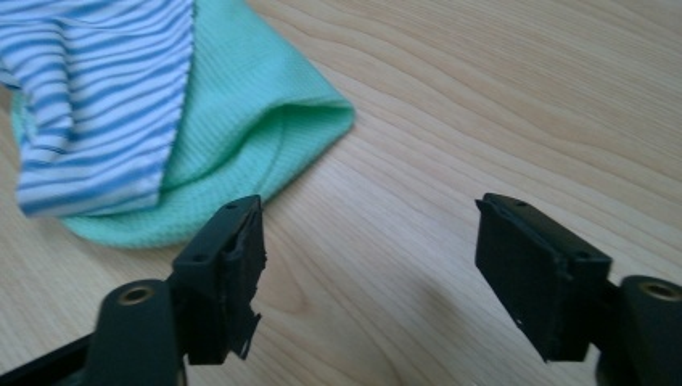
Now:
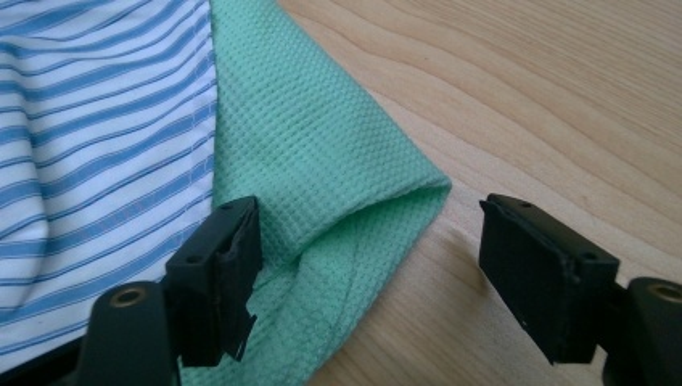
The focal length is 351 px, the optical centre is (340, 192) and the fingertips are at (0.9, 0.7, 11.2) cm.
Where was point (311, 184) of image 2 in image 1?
[251, 98]
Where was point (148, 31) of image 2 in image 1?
[151, 17]
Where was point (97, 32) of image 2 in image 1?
[116, 18]
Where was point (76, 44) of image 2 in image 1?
[102, 25]
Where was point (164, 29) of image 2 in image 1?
[162, 15]
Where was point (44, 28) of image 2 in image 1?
[81, 15]
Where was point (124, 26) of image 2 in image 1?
[135, 14]
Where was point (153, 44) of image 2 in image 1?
[153, 24]
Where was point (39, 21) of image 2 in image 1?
[78, 11]
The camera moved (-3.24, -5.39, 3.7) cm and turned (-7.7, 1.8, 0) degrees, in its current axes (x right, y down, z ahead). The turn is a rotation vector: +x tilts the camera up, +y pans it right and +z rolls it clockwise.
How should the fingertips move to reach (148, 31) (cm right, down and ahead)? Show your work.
Same point in image 1: (151, 17)
Lens distortion: small
Corrected for the turn = (151, 17) rotated by (7.7, -1.8, 0) degrees = (120, -51)
Disparity in y = -51 − 31 = -82 px
Pixels from centre = -51 − 192 = -243 px
Depth = (focal length × move down − pixels from centre × move ahead) ÷ disparity = (351 × (-5.39) − (-243) × 3.7) ÷ (-82) = (-1891.89 − (-899.1)) ÷ (-82) = -992.79 ÷ (-82) = 12.1 cm
Right of the camera = (x − centre x) × depth ÷ focal length = (148 − 340) × 12.1 ÷ 351 = -6.6 cm
Down from the camera = (y − centre y) × depth ÷ focal length = (31 − 192) × 12.1 ÷ 351 = -5.6 cm
From the fingertips = (right, down, depth) − fingertips = (-6.6, -5.6, 12.1) − (0.9, 0.7, 11.2) = (-7.5, -6.3, 0.9) cm
Would the fingertips close on that exact spot? no
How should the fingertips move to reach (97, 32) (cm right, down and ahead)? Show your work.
Same point in image 1: (116, 18)
Lens distortion: small
Corrected for the turn = (116, 18) rotated by (7.7, -1.8, 0) degrees = (81, -50)
Disparity in y = -50 − 32 = -82 px
Pixels from centre = -50 − 192 = -242 px
Depth = (focal length × move down − pixels from centre × move ahead) ÷ disparity = (351 × (-5.39) − (-242) × 3.7) ÷ (-82) = (-1891.89 − (-895.4)) ÷ (-82) = -996.49 ÷ (-82) = 12.2 cm
Right of the camera ≈ -8.6 cm
Down from the camera ≈ -5.6 cm
From the fingertips = (right, down, depth) − fingertips = (-8.6, -5.6, 12.2) − (0.9, 0.7, 11.2) = (-9.5, -6.3, 1.0) cm
Would the fingertips close on that exact spot? no
